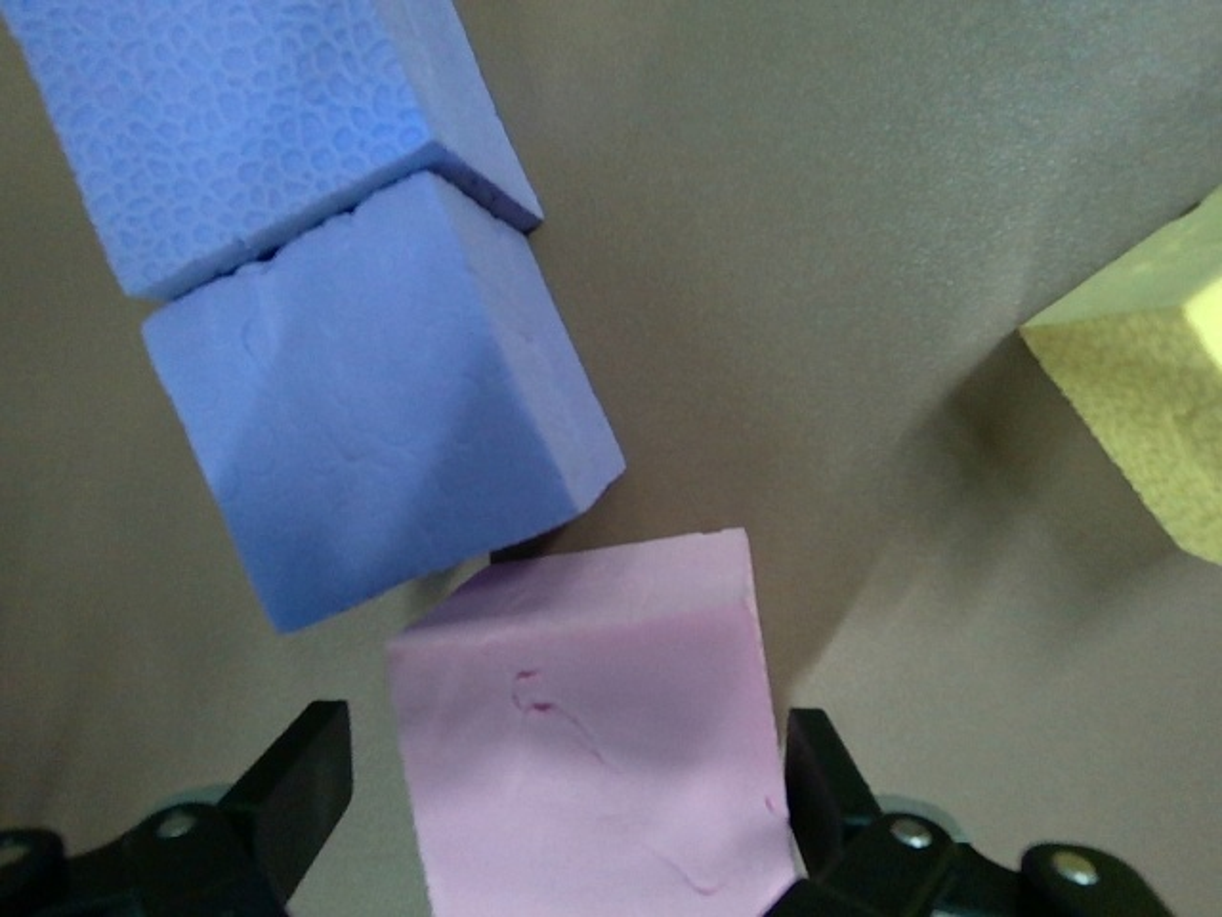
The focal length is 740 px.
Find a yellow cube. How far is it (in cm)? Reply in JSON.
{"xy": [1131, 344], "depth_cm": 11.6}
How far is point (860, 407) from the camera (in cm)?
16.5
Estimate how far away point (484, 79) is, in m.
0.168
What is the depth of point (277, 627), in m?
0.127
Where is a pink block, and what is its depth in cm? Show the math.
Pixel: (583, 705)
Edge pixels: (406, 773), (772, 717)
Span in the image = sqrt((772 - 406)^2 + (773 - 717)^2) = 370 px
Real span: about 6.2 cm
Depth = focal length * real span / span in the image = 740 * 6.2 / 370 = 12.4 cm
